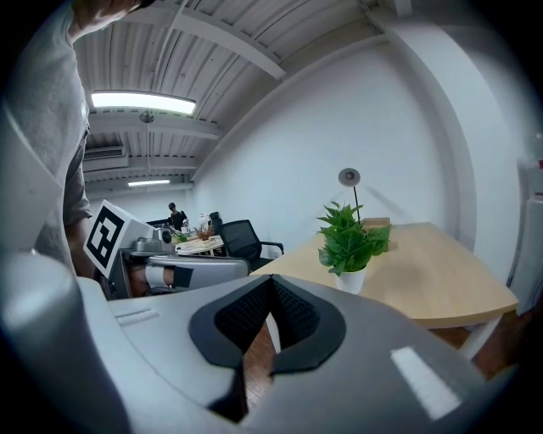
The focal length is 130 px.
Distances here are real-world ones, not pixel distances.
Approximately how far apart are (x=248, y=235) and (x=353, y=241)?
4.246 ft

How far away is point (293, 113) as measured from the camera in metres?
1.235

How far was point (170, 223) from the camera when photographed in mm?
2635

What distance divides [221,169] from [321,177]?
2.083 meters

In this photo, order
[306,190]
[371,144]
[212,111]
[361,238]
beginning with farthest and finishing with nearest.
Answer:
[212,111] > [306,190] > [371,144] > [361,238]

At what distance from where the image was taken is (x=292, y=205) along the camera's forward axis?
1.470 m

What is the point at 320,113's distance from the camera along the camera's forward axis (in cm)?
104.9

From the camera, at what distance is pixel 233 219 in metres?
2.388

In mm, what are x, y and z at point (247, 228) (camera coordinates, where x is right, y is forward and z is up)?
(-295, 1521, -170)

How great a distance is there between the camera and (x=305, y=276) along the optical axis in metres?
0.477

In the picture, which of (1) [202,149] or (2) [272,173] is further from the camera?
(1) [202,149]

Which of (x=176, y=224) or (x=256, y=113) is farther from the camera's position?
(x=176, y=224)

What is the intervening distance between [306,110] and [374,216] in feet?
4.130

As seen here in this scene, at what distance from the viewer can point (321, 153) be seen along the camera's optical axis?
1138 millimetres

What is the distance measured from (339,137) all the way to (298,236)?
1125mm

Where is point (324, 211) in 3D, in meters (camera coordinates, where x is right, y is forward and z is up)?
(0.524, 1.219, 0.029)

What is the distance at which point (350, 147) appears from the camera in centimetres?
94.9

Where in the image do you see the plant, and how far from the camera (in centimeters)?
[346, 242], 30.2 centimeters
